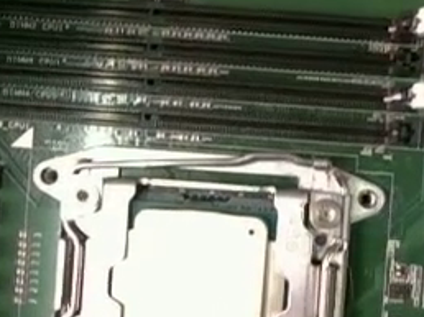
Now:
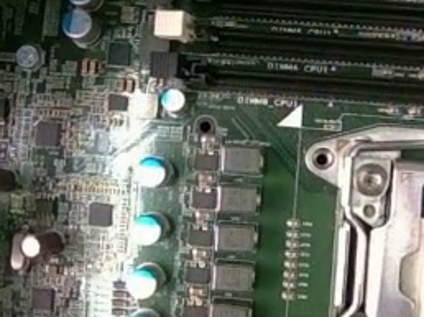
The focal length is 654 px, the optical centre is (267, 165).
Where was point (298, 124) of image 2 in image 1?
[29, 144]
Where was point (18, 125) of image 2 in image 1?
out of view
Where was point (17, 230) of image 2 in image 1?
out of view
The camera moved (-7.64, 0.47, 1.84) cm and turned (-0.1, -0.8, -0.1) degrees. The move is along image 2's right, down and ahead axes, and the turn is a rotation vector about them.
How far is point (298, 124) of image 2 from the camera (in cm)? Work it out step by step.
In image 1: (29, 144)
Lens distortion: small
With the camera's turn undone = (29, 144) rotated by (0.1, 0.8, 0.1) degrees = (39, 143)
Shift in x = 39 − 298 = -259 px
Pixels from centre = 39 − 267 = -228 px
Depth = (focal length × move right − pixels from centre × move ahead) ÷ shift = (654 × (-7.64) − (-228) × 1.84) ÷ (-259) = (-4996.56 − (-419.52)) ÷ (-259) = -4577.04 ÷ (-259) = 17.7 cm
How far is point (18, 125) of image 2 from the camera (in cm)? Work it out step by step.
In image 1: out of view, so can't triangulate
Depth ≈ 17.9 cm
